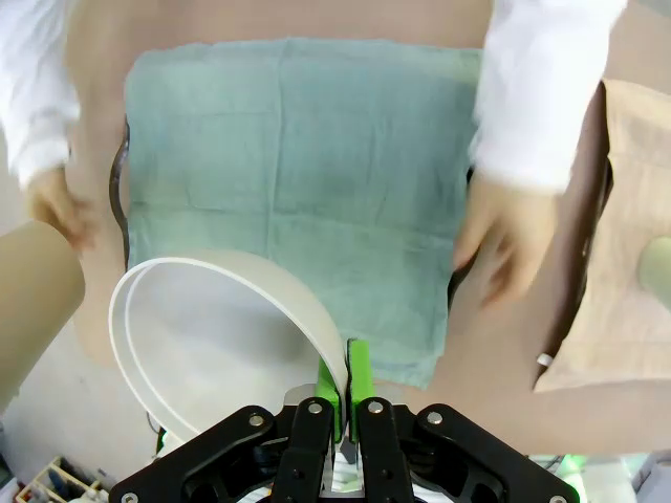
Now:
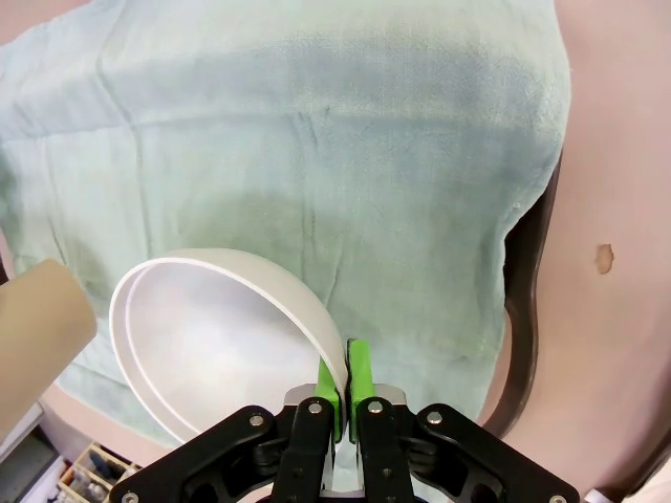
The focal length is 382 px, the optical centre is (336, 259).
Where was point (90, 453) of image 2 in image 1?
[49, 472]
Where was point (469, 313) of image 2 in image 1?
[449, 196]
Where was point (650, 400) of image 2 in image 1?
[560, 269]
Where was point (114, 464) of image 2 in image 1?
[74, 485]
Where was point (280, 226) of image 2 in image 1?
[360, 154]
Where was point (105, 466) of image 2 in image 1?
[64, 486]
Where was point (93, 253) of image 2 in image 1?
[221, 174]
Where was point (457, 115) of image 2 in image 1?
[444, 105]
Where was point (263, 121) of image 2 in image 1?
[360, 103]
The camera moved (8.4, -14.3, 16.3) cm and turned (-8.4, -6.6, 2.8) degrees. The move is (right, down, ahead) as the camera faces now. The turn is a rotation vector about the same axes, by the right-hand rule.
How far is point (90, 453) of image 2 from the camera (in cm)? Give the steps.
Same point in image 1: (49, 472)
Lens distortion: too large to triangulate
Depth by eye: about 254.5 cm
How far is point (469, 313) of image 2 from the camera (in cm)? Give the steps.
Same point in image 1: (449, 196)
Lens distortion: small
Corrected for the turn = (449, 196) rotated by (8.4, 6.6, -2.8) degrees = (499, 125)
Parallax in y = 125 - 313 = -188 px
Pixels from centre = 125 - 259 = -134 px
Depth = (focal length * move down - pixels from centre * move ahead) / parallax = (382 * (-14.3) - (-134) * 16.3) / (-188) = (-5462.6 - (-2184.2)) / (-188) = -3278.4 / (-188) = 17.4 cm
